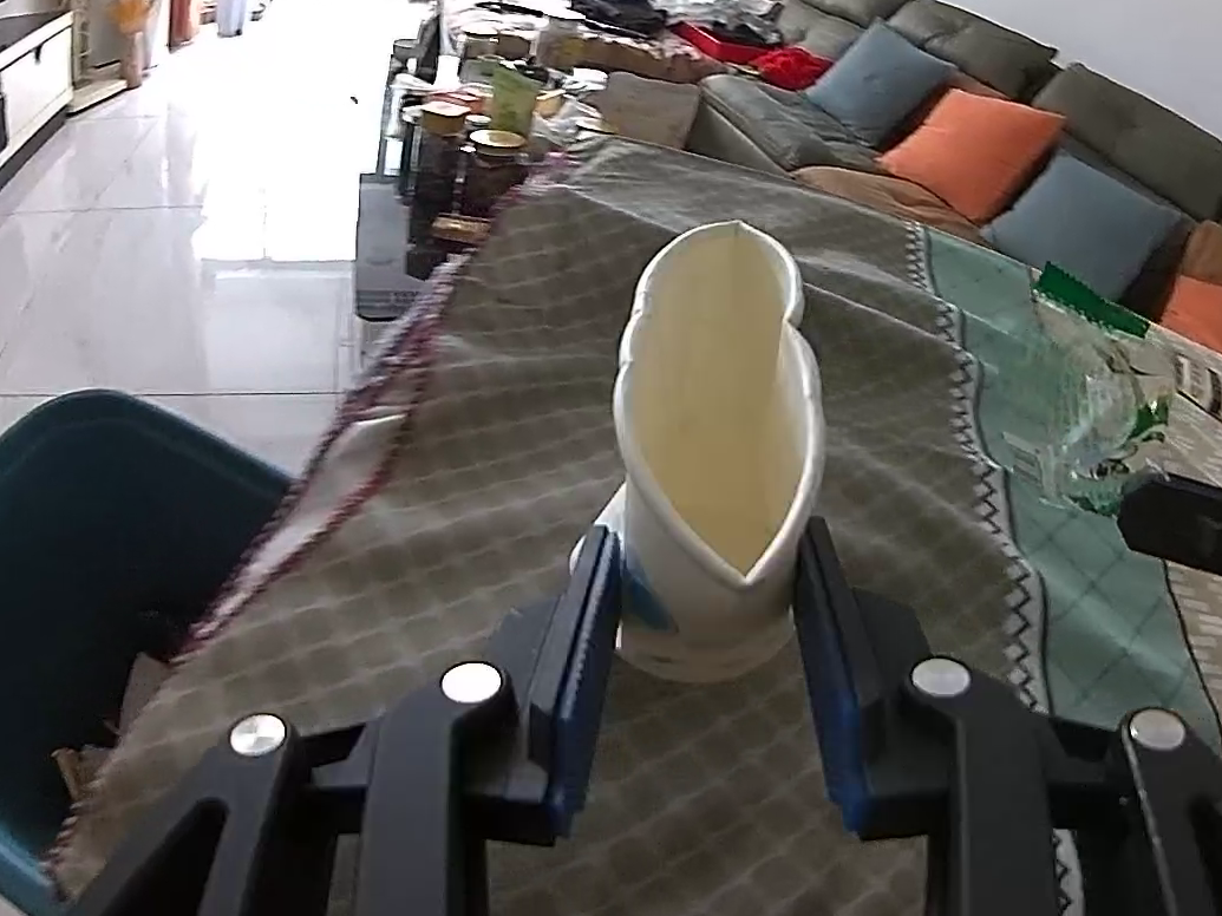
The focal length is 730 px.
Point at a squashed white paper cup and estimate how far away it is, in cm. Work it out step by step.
Pixel: (721, 450)
Edge pixels: (617, 442), (824, 465)
Size in pixels = √((824 − 617)² + (465 − 442)²) = 208 px
Real size ≈ 3.0 cm
Distance = focal length × real size / size in pixels = 730 × 3.0 / 208 = 10.5 cm
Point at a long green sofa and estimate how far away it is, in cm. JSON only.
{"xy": [1064, 108], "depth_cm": 180.5}
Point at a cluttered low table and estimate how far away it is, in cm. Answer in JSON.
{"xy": [485, 131], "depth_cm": 107.0}
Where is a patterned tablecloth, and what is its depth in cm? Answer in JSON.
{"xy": [710, 816], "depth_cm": 13.9}
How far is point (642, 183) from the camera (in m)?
0.408
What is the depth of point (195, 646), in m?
0.131
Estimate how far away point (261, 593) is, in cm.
14.6
